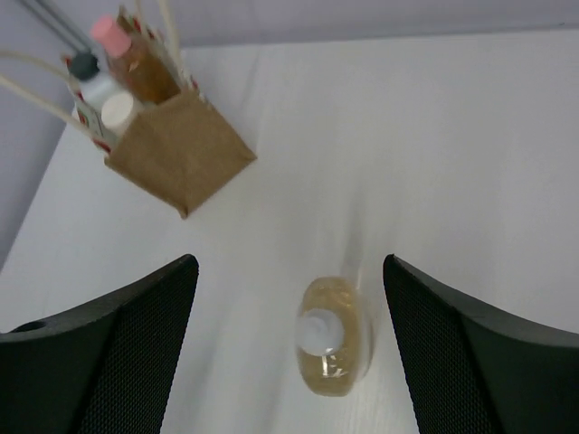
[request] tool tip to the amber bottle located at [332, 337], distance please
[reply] approx. 10.0 cm
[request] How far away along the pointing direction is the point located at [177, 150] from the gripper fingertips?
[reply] approx. 25.8 cm
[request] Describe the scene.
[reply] Two black gripper fingers reach in over a white surface, with an amber bottle with a white cap between them. At the upper left is a brown container with pale handles, holding several capped bottles.
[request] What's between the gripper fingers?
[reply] A bottle with a white cap
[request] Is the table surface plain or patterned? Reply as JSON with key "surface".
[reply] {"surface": "plain"}
